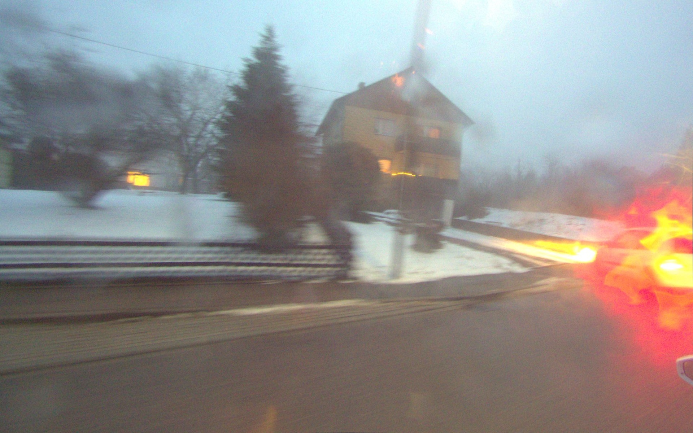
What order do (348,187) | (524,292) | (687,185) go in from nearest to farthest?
(524,292) → (348,187) → (687,185)

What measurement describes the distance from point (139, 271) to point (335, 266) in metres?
3.58

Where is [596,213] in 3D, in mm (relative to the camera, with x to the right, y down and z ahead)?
(13657, -300, 19654)

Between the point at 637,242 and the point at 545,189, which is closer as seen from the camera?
the point at 637,242

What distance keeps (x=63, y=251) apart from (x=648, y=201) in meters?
28.9

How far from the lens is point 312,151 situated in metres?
8.47

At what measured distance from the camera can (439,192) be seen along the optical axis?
90.3 ft

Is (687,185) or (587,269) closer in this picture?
(587,269)

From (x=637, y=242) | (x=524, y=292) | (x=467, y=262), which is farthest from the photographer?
(x=467, y=262)

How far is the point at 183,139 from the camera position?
31.9ft

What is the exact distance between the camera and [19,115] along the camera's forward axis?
931 centimetres

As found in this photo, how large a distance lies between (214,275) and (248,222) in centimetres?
203

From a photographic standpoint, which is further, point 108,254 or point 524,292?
point 524,292

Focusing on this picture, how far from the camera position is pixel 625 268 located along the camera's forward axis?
27.5ft

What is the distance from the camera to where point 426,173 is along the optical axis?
107 feet

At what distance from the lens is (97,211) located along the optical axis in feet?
31.9

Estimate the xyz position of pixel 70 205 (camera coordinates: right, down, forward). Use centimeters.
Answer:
(-784, -38, 1001)

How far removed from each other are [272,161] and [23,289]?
476 cm

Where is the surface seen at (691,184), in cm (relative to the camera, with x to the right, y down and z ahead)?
(3658, -359, 3793)

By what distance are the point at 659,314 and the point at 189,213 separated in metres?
11.7

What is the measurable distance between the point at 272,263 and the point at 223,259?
91cm

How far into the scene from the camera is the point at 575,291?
7.41 meters

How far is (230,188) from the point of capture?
7242 millimetres
